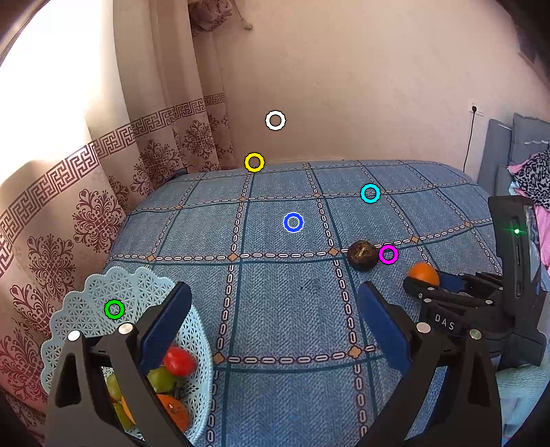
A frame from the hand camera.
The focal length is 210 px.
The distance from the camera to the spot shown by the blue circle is 0.307 metres.
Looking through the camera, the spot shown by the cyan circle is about 0.352 metres away.
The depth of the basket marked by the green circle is 0.181 metres.
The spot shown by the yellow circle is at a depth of 1.104 metres.
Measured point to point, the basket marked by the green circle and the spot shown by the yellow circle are 1.026 metres apart.
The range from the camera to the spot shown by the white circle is 0.964 metres.
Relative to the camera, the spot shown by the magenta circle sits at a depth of 0.243 metres.
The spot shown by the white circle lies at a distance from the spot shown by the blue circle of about 0.835 metres.
